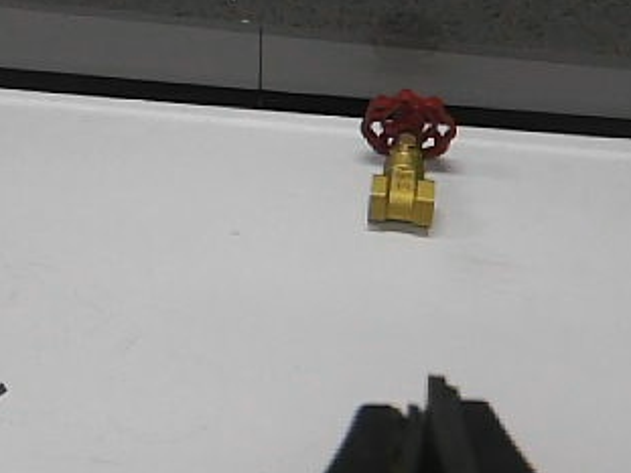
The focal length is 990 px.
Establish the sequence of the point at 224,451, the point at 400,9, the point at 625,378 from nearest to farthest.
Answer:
the point at 224,451 → the point at 625,378 → the point at 400,9

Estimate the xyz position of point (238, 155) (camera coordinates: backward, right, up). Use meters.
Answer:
(-0.567, -0.043, 0.046)

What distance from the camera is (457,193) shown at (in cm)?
54.7

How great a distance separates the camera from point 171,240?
508 millimetres

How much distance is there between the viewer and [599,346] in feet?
1.502

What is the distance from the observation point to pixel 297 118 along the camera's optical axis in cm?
59.9

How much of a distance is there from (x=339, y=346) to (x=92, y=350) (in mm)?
108

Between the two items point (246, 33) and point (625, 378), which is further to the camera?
point (246, 33)

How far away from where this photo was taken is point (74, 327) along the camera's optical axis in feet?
1.504

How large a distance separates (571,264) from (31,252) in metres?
0.267

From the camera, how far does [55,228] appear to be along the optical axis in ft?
1.679

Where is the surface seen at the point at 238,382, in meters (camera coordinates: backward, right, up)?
(-0.435, -0.033, -0.063)

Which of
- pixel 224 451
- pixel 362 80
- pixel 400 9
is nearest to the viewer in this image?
pixel 224 451

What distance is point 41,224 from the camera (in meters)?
0.514

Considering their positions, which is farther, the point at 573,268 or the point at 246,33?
the point at 246,33

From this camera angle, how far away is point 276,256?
50.1 centimetres

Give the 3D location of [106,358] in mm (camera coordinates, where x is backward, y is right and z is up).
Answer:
(-445, -90, -53)

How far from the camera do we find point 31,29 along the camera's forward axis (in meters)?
0.593

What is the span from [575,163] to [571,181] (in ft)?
0.064

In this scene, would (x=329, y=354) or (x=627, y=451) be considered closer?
(x=627, y=451)

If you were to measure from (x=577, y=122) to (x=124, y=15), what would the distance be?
275mm

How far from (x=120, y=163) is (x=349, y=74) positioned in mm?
142

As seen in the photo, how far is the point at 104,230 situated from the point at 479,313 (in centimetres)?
19.1
